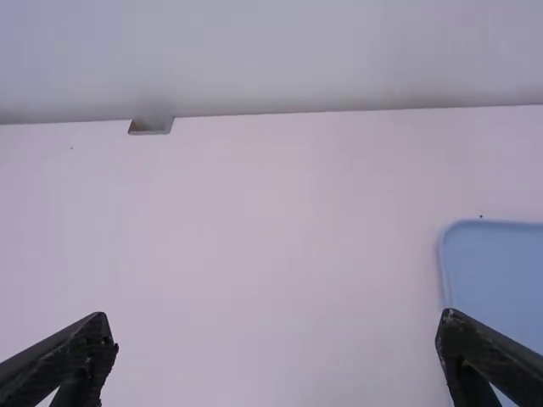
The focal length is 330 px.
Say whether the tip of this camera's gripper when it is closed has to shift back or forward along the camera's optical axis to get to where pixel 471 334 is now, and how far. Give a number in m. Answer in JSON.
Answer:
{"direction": "back", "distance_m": 0.017}

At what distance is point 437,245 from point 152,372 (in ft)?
0.995

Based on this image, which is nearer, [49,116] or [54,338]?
[54,338]

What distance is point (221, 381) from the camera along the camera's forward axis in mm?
296

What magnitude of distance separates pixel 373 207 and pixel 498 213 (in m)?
0.128

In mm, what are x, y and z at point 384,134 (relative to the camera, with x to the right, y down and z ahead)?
(142, -93, 421)

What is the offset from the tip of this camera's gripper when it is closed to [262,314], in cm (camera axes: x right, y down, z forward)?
(-1.0, 6.8, 22.7)

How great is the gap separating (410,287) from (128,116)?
0.459 metres

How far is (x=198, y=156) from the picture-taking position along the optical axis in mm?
437

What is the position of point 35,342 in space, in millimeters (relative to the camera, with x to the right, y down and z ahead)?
(-240, 137, 333)

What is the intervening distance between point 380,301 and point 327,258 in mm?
66

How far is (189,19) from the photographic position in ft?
1.236

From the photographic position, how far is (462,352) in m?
0.082

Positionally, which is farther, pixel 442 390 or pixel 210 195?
pixel 210 195

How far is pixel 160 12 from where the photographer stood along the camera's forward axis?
372 mm

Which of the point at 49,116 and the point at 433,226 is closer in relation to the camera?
the point at 433,226

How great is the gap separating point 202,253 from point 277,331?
0.117 m

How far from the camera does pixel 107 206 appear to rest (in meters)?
0.412

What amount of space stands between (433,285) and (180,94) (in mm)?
400

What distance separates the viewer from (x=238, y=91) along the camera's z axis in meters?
0.459

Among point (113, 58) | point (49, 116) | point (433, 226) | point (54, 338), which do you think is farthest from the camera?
point (49, 116)

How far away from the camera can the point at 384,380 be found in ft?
0.922

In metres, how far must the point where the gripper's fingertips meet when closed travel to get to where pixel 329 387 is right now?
0.228

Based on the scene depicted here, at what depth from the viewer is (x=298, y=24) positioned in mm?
373

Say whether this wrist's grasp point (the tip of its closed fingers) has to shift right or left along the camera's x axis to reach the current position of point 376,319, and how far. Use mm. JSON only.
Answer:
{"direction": "right", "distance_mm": 95}

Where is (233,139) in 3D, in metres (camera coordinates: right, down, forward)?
(-0.052, -0.091, 0.446)

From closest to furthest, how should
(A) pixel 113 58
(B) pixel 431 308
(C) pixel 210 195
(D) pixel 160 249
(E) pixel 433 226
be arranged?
(B) pixel 431 308 → (E) pixel 433 226 → (D) pixel 160 249 → (C) pixel 210 195 → (A) pixel 113 58
